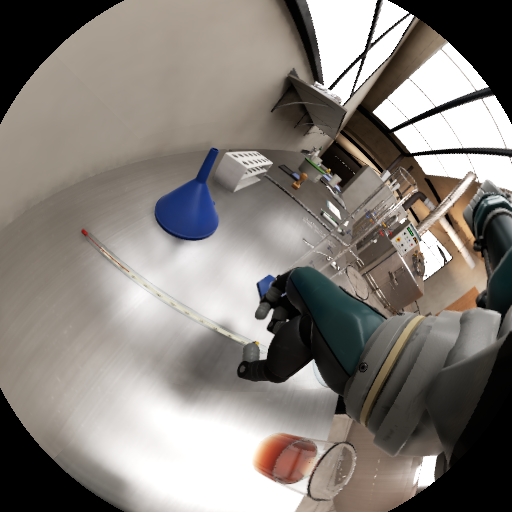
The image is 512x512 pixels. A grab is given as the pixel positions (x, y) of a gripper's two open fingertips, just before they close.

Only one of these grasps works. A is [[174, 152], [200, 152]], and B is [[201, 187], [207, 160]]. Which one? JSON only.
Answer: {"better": "B", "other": "misses"}

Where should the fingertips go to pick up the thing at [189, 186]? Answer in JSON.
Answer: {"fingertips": [[191, 164], [218, 175]]}

